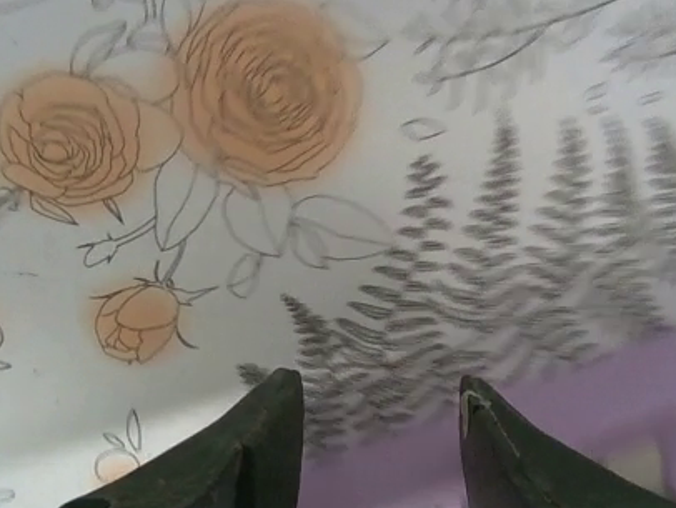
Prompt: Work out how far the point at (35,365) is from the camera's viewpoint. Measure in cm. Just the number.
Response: 14.2

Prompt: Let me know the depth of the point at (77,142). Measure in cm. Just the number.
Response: 13.6

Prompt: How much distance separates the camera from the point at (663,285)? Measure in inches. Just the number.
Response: 7.0

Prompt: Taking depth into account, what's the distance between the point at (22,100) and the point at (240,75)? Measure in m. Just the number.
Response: 0.043

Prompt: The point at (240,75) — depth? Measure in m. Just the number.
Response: 0.141

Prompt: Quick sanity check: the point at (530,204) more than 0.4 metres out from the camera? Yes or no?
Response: no

